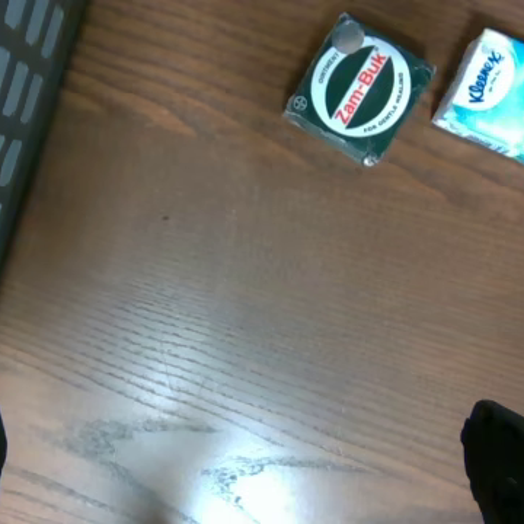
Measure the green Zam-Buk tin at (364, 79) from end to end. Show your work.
Real span ≈ 6.2 cm
Edges: (328, 140), (388, 42)
Apparent span = √((388 - 328)² + (140 - 42)²) = 115 px
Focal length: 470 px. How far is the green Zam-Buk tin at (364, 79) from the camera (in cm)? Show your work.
Depth = focal length × real span / apparent span = 470 × 6.2 / 115 = 25.3 cm
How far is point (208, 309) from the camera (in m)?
0.31
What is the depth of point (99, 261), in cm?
31.0
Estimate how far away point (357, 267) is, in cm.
30.1
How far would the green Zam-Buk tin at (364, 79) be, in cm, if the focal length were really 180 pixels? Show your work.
Depth = focal length × real span / apparent span = 180 × 6.2 / 115 = 9.7 cm
